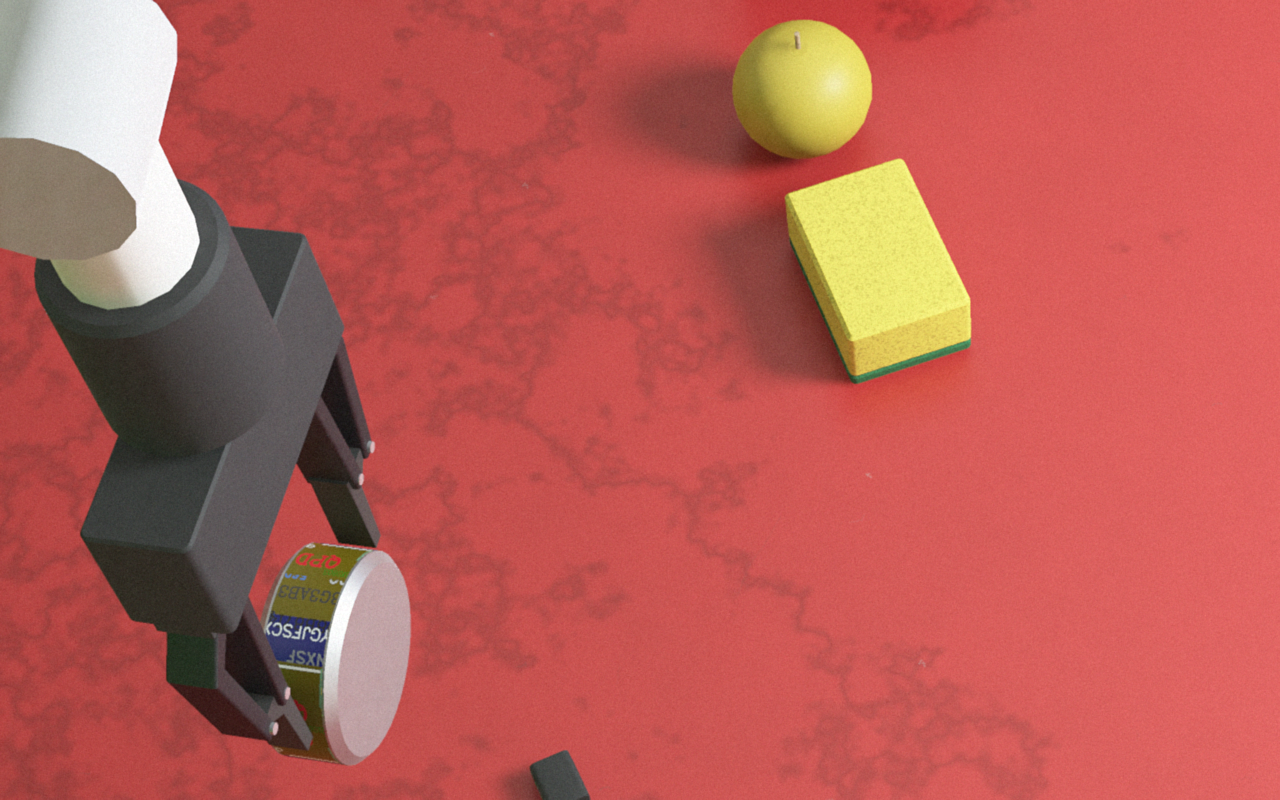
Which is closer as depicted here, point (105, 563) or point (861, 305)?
point (105, 563)

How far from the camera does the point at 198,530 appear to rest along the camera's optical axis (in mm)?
1052

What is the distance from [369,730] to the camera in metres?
1.240

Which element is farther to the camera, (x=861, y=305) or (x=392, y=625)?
(x=861, y=305)

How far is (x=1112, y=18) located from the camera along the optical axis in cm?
157.0

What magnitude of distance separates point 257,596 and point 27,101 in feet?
1.736

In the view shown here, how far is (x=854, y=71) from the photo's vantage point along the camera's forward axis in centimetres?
150.2

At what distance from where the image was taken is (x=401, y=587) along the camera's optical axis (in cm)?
125.7

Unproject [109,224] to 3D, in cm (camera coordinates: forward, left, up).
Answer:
(95.7, 16.1, 5.3)

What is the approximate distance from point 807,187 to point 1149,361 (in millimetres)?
179

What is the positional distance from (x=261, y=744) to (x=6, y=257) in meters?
0.316

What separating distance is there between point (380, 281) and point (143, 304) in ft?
1.690

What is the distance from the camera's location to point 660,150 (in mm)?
1553

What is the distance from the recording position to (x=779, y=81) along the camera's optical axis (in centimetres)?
149.5

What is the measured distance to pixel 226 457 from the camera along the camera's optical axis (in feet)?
3.504

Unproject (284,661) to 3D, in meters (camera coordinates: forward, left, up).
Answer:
(1.202, 0.136, -0.100)

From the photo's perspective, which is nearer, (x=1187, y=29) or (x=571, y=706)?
(x=571, y=706)

